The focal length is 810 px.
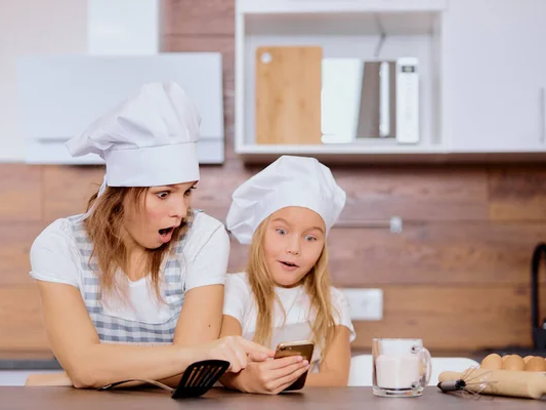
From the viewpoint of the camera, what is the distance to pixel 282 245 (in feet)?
6.14

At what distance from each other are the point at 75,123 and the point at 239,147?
21.8 inches

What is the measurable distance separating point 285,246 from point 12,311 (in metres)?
1.41

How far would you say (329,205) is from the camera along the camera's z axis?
76.7 inches

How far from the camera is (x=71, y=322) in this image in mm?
1401

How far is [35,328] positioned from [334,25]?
1.49 metres

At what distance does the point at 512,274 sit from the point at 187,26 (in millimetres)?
1455

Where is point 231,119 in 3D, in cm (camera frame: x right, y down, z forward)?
(-15, -30, 289)

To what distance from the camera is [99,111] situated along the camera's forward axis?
8.74ft

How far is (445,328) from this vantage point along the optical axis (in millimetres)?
2871

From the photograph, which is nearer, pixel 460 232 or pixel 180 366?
pixel 180 366

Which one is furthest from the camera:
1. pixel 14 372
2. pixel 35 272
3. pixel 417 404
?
pixel 14 372

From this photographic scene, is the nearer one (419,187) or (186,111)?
(186,111)

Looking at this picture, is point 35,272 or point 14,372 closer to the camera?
point 35,272

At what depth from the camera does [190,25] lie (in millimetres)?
2905

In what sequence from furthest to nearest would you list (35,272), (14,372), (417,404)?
(14,372) > (35,272) > (417,404)

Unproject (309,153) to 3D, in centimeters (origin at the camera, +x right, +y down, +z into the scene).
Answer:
(12, -17, 270)

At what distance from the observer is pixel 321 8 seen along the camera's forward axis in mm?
2649

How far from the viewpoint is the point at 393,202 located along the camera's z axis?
2.91m

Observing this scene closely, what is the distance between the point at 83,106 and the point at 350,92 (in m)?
0.90

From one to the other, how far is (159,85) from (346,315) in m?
0.73

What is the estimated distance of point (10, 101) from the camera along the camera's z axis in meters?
2.94

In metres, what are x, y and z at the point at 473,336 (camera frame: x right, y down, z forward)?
(0.71, 0.46, 2.87)
